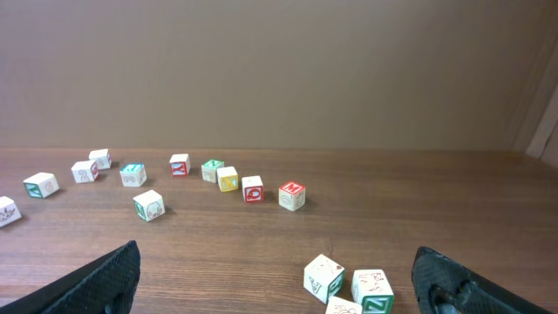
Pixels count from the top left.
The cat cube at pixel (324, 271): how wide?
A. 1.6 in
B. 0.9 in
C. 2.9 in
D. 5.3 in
A
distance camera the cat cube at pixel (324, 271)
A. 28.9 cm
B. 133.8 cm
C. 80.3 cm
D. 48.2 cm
A
